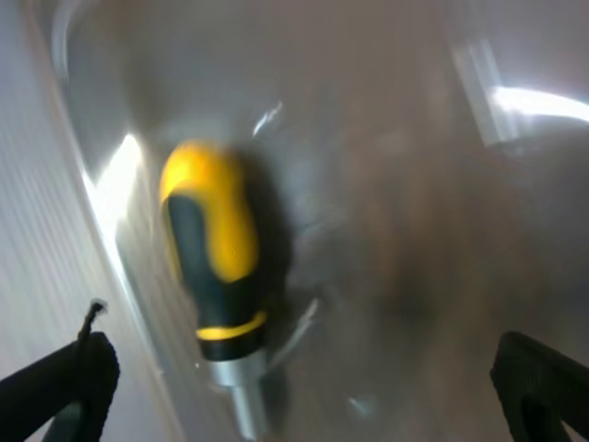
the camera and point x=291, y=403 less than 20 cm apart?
Yep
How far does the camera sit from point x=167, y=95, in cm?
~16.3 cm
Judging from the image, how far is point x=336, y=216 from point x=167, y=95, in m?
~0.085 m
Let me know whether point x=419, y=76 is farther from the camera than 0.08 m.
Yep
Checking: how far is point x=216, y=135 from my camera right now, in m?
~0.162 m
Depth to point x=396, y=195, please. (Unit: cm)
~15.5 cm
